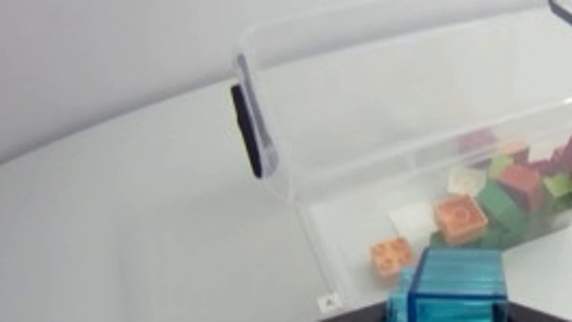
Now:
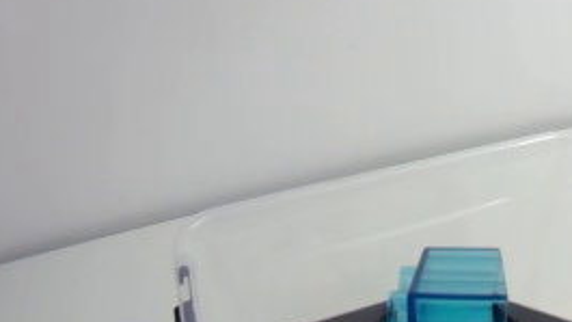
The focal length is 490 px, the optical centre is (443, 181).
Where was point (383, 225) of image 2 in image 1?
[384, 35]
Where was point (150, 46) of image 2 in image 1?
out of view
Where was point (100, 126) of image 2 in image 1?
[147, 5]
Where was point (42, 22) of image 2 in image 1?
out of view
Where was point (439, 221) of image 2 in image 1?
[427, 35]
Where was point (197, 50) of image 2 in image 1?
out of view
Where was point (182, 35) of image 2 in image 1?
out of view
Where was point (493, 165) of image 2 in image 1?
out of view
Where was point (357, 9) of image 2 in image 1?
out of view
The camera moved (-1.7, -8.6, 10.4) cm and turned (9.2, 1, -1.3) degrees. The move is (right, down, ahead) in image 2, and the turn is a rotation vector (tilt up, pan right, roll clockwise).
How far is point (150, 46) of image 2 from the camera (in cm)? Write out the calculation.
Same point in image 1: out of view, so can't triangulate
Depth by eye ≈ 39.4 cm
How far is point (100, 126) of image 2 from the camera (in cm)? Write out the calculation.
Same point in image 1: (147, 5)
Lens distortion: too large to triangulate
Depth by eye ≈ 40.6 cm
